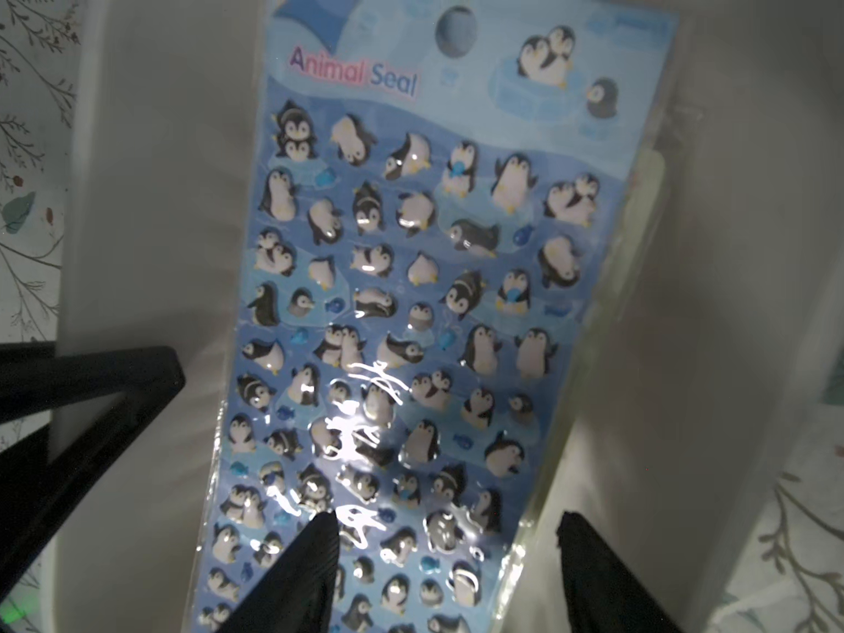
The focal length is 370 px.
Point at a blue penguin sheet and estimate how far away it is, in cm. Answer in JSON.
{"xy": [451, 125], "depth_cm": 8.9}
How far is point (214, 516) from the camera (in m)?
0.118
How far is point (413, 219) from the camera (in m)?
0.095
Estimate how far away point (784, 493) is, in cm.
12.2
